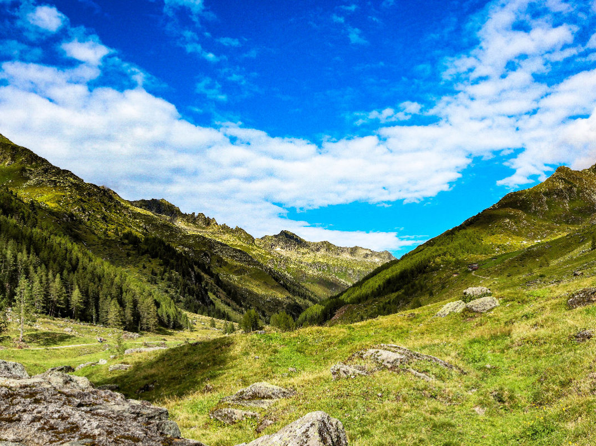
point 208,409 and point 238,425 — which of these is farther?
point 208,409

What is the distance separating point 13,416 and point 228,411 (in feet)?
41.2

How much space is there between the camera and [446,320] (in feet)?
133

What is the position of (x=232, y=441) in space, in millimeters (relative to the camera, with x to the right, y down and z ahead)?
(-3489, 11572, 16138)

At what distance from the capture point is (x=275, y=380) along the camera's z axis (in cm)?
2565

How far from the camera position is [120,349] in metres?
56.4

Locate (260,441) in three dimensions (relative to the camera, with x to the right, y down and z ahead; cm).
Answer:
(-151, 877, 1224)

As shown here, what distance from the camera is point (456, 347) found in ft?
100

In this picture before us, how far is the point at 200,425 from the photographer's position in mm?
19103

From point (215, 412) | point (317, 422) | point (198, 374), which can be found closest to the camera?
point (317, 422)

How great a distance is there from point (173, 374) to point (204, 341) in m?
8.48

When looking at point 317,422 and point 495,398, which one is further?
point 495,398

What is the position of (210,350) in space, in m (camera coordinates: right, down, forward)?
(-11.41, 16.74, 39.69)

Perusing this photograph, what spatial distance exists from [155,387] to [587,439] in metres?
36.2

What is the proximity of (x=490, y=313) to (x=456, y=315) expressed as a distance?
14.7 feet

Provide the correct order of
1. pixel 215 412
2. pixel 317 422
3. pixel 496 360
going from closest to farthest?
pixel 317 422 < pixel 215 412 < pixel 496 360

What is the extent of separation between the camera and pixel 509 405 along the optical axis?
17.4 m

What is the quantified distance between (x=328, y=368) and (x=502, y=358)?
558 inches

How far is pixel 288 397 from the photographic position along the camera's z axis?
20.8 metres

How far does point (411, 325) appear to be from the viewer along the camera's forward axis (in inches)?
1686

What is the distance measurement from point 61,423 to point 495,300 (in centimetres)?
4551

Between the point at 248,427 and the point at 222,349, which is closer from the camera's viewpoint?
the point at 248,427

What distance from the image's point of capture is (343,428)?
13268 millimetres
